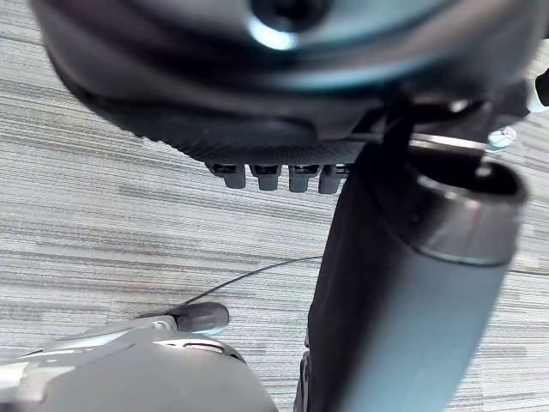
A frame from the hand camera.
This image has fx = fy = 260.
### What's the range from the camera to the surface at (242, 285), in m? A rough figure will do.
0.59 meters.

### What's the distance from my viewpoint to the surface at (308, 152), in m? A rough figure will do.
0.07 meters.

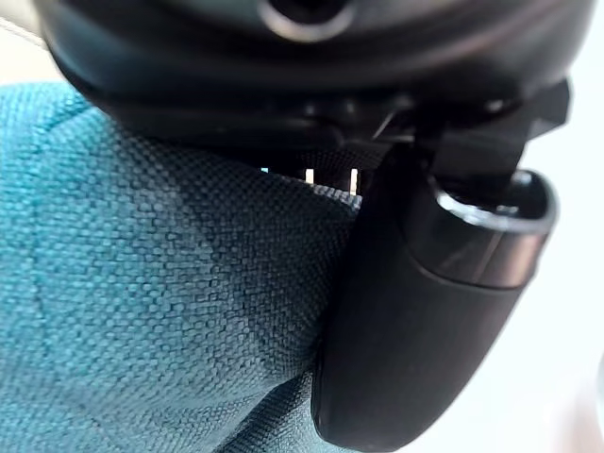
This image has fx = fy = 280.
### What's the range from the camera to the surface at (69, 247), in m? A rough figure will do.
0.05 meters.

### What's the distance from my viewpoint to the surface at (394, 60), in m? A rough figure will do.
0.04 meters.

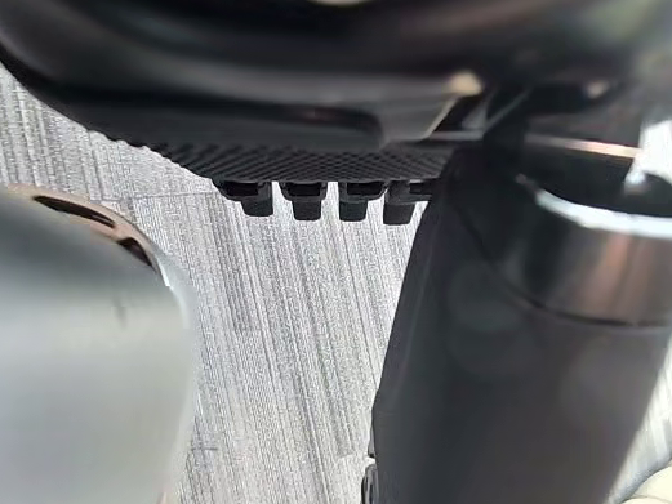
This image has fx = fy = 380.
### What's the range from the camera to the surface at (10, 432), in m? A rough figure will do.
0.11 meters.

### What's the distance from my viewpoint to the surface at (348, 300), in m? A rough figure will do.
0.68 meters.

